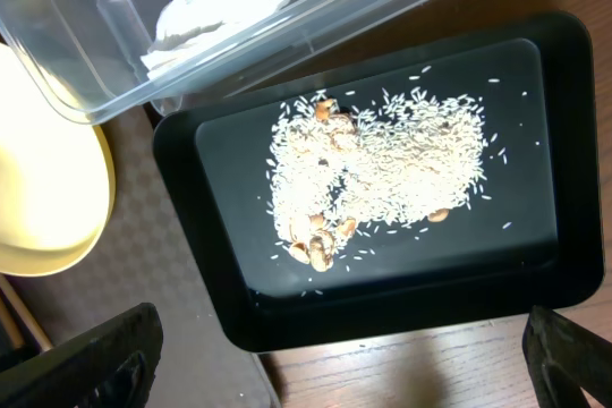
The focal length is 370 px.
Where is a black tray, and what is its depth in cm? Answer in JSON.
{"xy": [481, 271], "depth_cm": 28.7}
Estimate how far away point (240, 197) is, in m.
0.287
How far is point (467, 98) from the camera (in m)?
0.248
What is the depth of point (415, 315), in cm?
27.8
